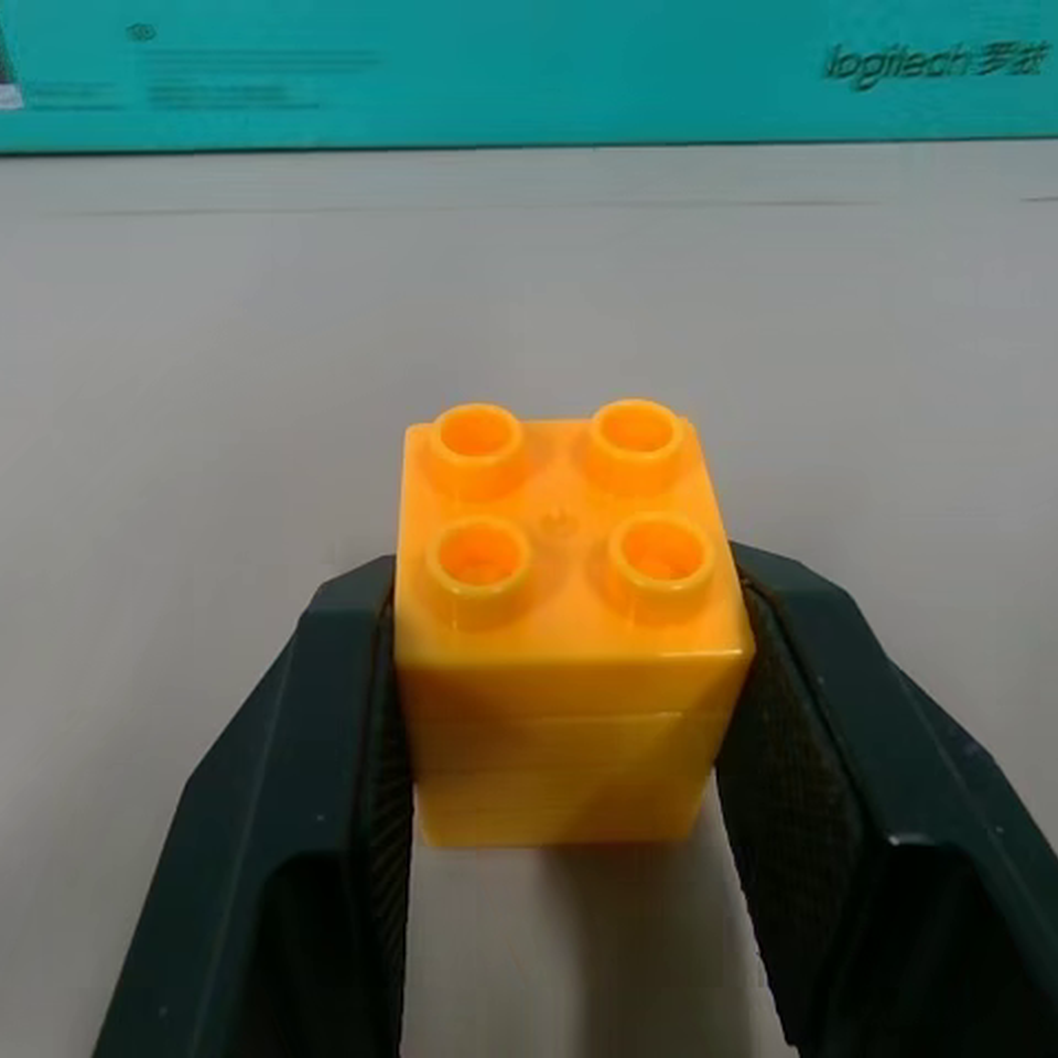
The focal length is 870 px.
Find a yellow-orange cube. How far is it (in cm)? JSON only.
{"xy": [565, 629], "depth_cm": 7.6}
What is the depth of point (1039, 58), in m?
0.22
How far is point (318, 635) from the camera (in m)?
0.07
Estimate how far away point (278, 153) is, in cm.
22.4
